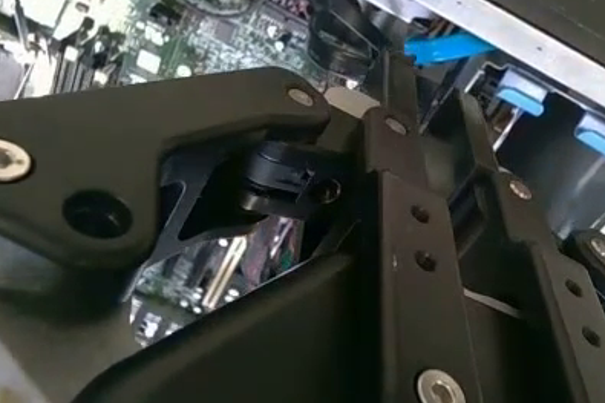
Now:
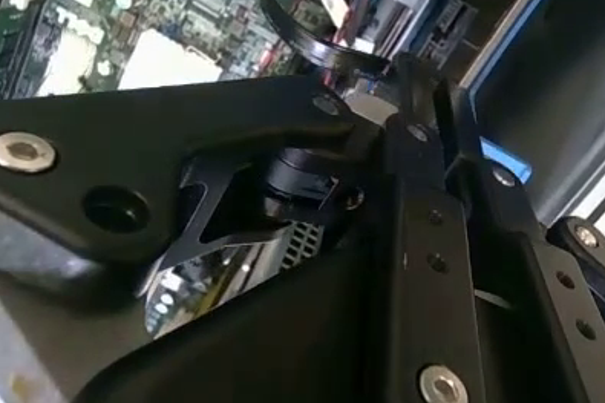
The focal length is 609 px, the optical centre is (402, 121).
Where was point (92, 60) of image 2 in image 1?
hidden
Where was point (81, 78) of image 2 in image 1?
hidden
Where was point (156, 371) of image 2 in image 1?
on the gripper
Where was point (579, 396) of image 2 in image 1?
on the gripper
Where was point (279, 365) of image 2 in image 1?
on the gripper
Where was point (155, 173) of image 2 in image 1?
on the gripper
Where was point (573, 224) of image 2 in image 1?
on the gripper
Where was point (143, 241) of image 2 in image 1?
on the gripper
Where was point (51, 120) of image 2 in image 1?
on the gripper
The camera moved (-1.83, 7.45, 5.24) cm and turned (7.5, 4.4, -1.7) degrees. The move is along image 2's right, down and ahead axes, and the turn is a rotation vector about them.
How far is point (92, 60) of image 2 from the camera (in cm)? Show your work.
Same point in image 1: hidden, so can't triangulate
Depth by eye ≈ 32.6 cm
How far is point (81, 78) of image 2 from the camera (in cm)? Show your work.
Same point in image 1: hidden, so can't triangulate
Depth by eye ≈ 33.1 cm
